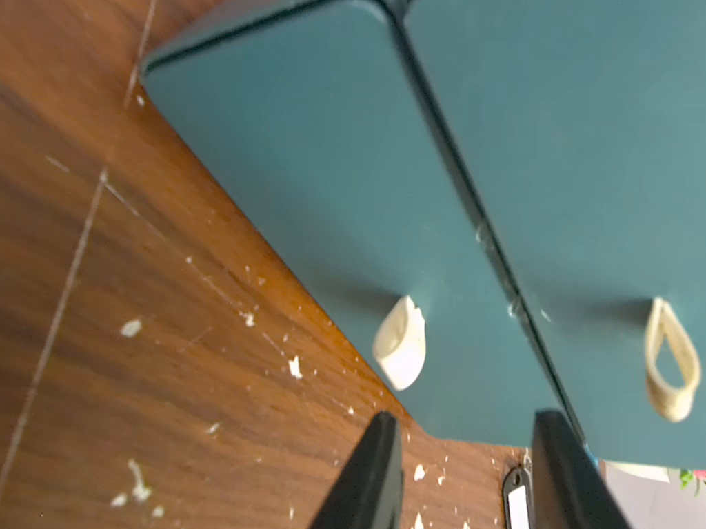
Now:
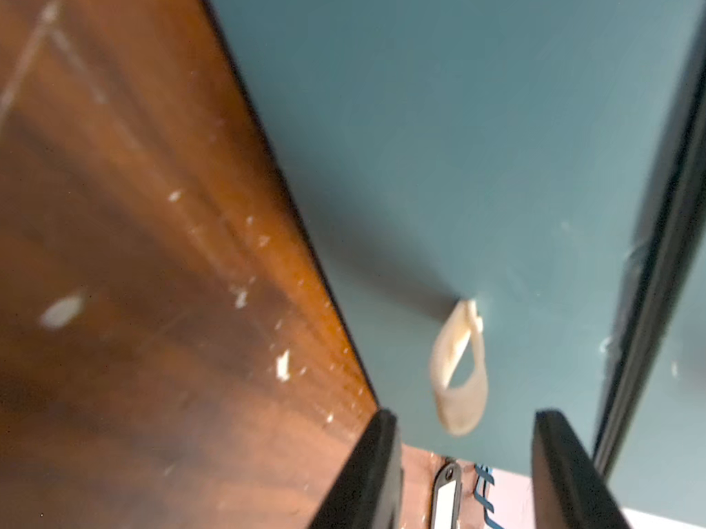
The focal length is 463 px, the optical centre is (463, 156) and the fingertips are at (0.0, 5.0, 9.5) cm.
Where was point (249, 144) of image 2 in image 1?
[238, 220]
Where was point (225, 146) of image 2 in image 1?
[220, 224]
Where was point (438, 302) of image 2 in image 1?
[387, 301]
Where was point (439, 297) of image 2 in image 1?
[386, 297]
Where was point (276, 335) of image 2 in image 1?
[285, 345]
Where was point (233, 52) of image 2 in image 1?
[208, 169]
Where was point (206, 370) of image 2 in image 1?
[231, 367]
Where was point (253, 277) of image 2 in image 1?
[257, 306]
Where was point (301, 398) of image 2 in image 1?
[317, 392]
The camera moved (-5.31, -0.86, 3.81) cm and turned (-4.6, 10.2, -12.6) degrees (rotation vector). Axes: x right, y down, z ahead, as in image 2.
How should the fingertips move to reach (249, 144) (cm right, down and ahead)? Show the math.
In image 1: (238, 220)
Lens distortion: small
Without the rotation = (238, 220) rotated by (4.6, -10.2, 12.6) degrees = (121, 122)
Disparity in x = 121 - 249 = -128 px
Pixels from centre = 121 - 463 = -342 px
Depth = (focal length * move right - pixels from centre * move ahead) / disparity = (463 * (-5.31) - (-342) * 3.81) / (-128) = (-2458.53 - (-1303.02)) / (-128) = -1155.51 / (-128) = 9.0 cm
Right of the camera = (x - centre x) * depth / focal length = (249 - 463) * 9.0 / 463 = -4.2 cm
Down from the camera = (y - centre y) * depth / focal length = (144 - 156) * 9.0 / 463 = -0.2 cm
From the fingertips = (right, down, depth) - fingertips = (-4.2, -0.2, 9.0) - (0.0, 5.0, 9.5) = (-4.2, -5.2, -0.5) cm
Would the fingertips close on that exact spot? no
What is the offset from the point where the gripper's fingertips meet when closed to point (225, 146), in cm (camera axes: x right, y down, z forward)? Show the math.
In image 1: (220, 224)
Lens distortion: small
Without the rotation = (220, 224) rotated by (4.6, -10.2, 12.6) degrees = (98, 122)
Disparity in x = 98 - 225 = -127 px
Pixels from centre = 98 - 463 = -365 px
Depth = (focal length * move right - pixels from centre * move ahead) / disparity = (463 * (-5.31) - (-365) * 3.81) / (-127) = (-2458.53 - (-1390.65)) / (-127) = -1067.88 / (-127) = 8.4 cm
Right of the camera = (x - centre x) * depth / focal length = (225 - 463) * 8.4 / 463 = -4.3 cm
Down from the camera = (y - centre y) * depth / focal length = (146 - 156) * 8.4 / 463 = -0.2 cm
From the fingertips = (right, down, depth) - fingertips = (-4.3, -0.2, 8.4) - (0.0, 5.0, 9.5) = (-4.3, -5.2, -1.1) cm
Would the fingertips close on that exact spot? no
